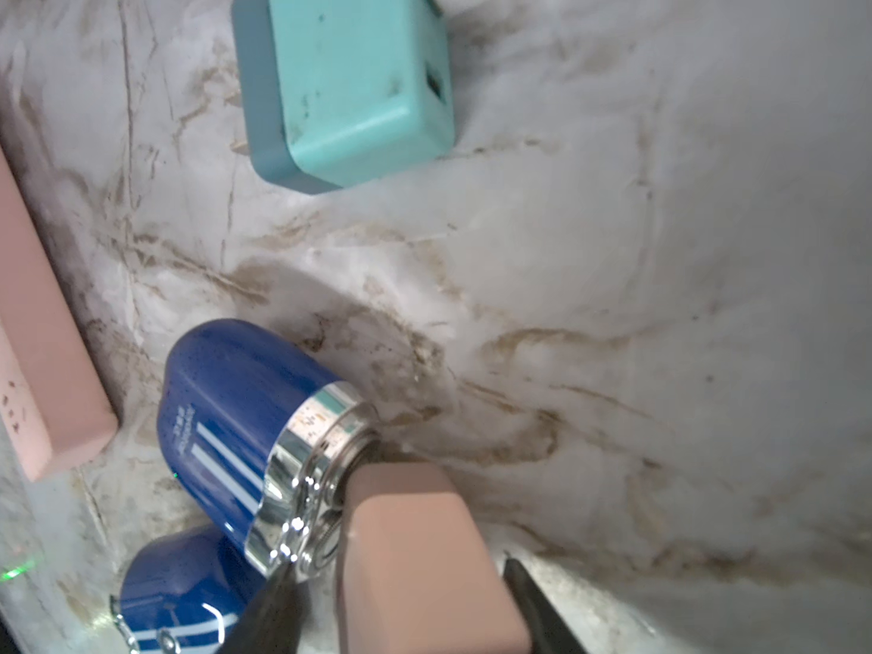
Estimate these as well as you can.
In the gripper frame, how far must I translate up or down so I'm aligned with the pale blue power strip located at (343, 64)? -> Up 10.0cm.
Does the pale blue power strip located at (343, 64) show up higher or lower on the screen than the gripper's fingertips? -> Higher.
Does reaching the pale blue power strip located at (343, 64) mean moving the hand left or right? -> Left.
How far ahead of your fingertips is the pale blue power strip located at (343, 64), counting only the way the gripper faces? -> Roughly 3.5cm.
